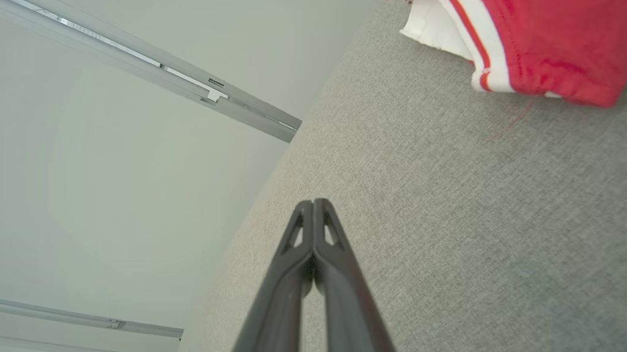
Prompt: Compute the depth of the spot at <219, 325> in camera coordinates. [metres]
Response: roughly 0.426 metres

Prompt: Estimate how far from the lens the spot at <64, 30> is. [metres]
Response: roughly 0.481 metres

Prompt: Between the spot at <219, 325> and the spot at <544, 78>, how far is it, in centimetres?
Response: roughly 46.4 centimetres

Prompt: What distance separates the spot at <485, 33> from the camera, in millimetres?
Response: roughly 152 millimetres

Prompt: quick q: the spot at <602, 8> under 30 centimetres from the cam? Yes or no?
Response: yes

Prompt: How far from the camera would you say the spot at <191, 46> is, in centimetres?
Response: roughly 54.2 centimetres

